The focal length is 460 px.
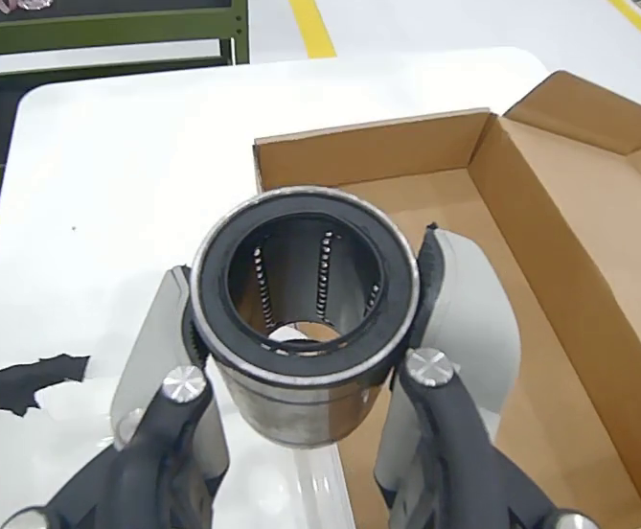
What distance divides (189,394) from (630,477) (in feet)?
1.09

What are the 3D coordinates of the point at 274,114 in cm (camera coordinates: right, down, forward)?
(-5.0, -15.5, 47.2)

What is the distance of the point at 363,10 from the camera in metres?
1.69

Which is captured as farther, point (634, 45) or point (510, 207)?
point (634, 45)

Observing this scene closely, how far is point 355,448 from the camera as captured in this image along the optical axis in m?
0.30

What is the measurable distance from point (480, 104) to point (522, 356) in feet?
0.95

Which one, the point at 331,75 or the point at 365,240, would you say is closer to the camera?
the point at 365,240

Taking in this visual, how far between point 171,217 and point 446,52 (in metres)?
0.38

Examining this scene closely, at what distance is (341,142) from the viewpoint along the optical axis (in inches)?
14.80

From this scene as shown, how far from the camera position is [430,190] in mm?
422

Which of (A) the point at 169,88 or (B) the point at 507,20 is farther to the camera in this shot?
(B) the point at 507,20

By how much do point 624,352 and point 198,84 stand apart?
46.2cm

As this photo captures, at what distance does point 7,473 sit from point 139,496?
0.957ft

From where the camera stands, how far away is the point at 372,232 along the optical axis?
11.5 centimetres

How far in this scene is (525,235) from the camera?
0.37 metres

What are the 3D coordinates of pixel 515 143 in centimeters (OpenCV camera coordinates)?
(15.7, -9.9, 36.9)

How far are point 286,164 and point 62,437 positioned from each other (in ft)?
0.84

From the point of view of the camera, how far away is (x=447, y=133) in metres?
0.40

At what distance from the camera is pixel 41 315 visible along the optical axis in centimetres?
34.6

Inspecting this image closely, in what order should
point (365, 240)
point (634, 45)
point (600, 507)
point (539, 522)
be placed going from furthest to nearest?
point (634, 45) → point (600, 507) → point (365, 240) → point (539, 522)

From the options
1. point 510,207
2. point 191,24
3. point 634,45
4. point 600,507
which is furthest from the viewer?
point 634,45

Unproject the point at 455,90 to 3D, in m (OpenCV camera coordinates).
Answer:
(0.148, -0.194, 0.505)

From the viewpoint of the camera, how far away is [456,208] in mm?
412
